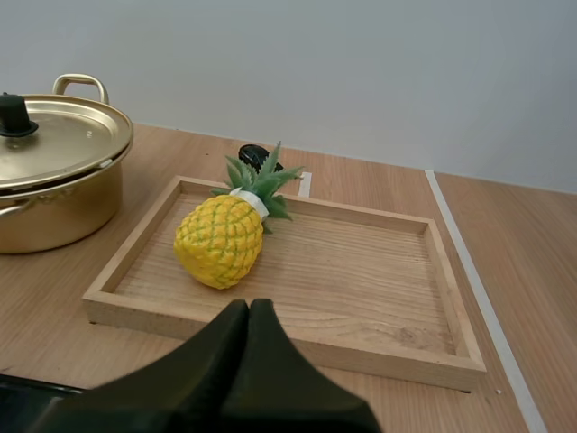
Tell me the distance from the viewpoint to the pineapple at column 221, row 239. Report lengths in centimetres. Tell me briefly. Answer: I'd estimate 23.1 cm.
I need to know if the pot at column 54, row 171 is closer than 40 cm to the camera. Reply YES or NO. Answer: YES
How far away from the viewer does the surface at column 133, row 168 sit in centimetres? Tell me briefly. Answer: About 39.6 cm.
